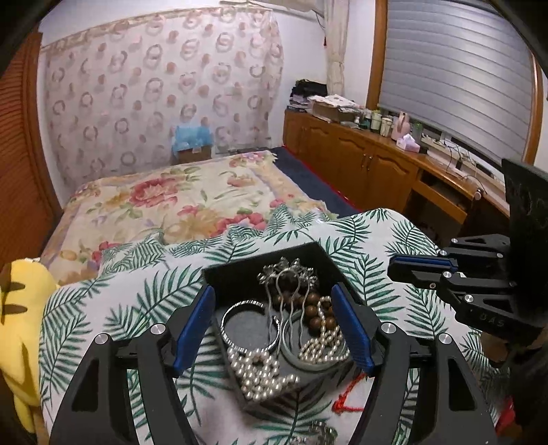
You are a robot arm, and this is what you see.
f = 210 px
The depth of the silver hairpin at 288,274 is 217 mm.
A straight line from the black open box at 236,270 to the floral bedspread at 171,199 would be 840 mm long.
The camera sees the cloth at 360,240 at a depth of 321 mm.
